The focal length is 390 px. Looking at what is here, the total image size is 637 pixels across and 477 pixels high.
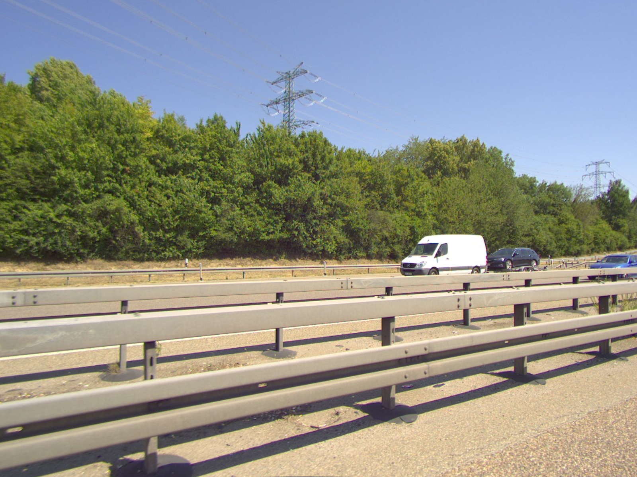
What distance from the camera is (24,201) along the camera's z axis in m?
22.5

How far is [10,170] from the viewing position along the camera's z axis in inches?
941

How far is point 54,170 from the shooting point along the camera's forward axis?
24591 mm

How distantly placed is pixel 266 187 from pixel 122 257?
1245 cm

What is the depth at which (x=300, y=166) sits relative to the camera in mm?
35386

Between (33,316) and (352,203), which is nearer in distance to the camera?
(33,316)

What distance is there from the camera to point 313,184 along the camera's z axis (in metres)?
33.5

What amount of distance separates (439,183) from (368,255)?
64.7ft

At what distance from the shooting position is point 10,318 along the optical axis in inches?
327

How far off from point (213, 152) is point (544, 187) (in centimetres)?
7119

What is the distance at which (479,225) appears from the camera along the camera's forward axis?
170ft

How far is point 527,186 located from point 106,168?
75924 millimetres

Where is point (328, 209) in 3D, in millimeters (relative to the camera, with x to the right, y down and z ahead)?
(1004, -2773, 38844)

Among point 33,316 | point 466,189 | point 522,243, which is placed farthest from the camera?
point 522,243

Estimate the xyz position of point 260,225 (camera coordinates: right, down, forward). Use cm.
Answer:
(-465, -102, 3112)

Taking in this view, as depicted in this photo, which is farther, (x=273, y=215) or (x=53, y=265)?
(x=273, y=215)

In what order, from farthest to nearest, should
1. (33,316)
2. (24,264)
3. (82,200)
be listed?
(82,200), (24,264), (33,316)

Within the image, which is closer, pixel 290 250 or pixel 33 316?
pixel 33 316

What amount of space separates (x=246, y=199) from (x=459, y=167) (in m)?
41.6

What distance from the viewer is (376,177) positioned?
4464 cm

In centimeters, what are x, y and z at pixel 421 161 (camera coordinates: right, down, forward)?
(1608, -1154, 6188)

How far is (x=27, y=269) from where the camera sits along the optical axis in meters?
18.8

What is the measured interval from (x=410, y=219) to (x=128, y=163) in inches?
1158
